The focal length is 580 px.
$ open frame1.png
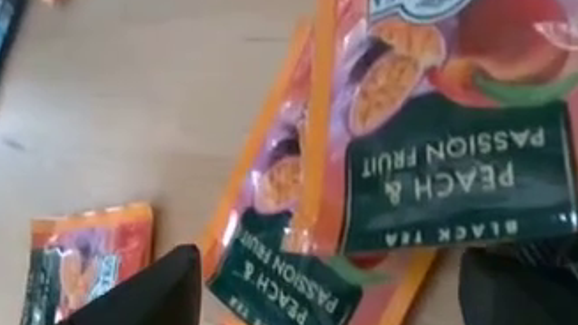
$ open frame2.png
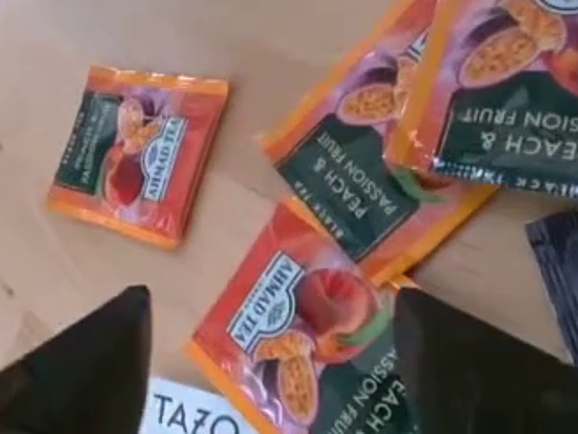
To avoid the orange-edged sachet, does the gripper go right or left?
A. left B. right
B

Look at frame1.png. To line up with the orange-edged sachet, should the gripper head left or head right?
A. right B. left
A

